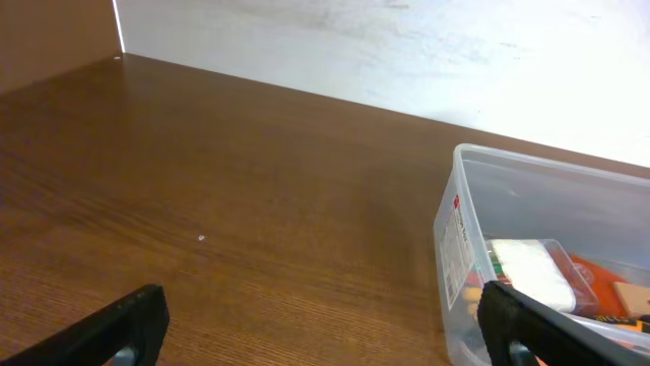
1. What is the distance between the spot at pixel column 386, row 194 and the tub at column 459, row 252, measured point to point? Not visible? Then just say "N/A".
Just about 18.1 centimetres.
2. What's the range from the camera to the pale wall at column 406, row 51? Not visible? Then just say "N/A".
Looks like 55.6 centimetres.
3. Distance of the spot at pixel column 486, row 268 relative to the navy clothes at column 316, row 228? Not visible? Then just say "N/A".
N/A
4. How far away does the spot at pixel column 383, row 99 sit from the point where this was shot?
I'd say 61.2 centimetres.
